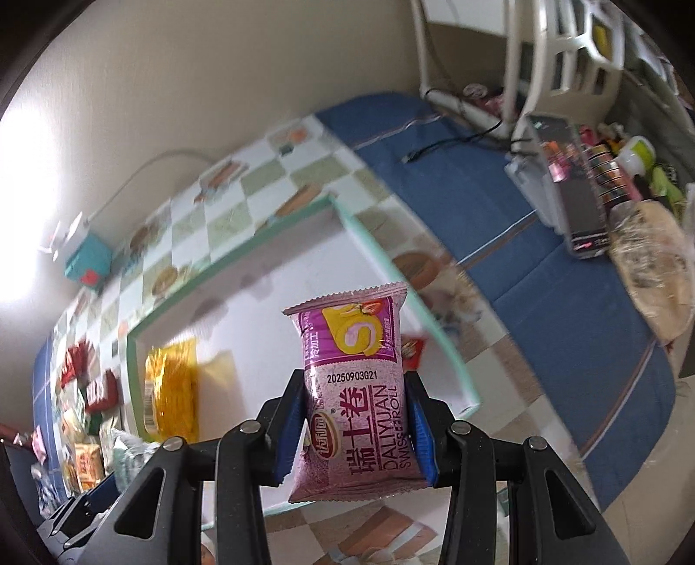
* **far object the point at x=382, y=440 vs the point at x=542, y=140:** The point at x=542, y=140
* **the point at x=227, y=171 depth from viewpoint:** 354 millimetres
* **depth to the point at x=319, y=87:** 355 millimetres
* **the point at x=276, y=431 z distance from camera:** 74 millimetres
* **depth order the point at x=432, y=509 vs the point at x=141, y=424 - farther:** The point at x=141, y=424
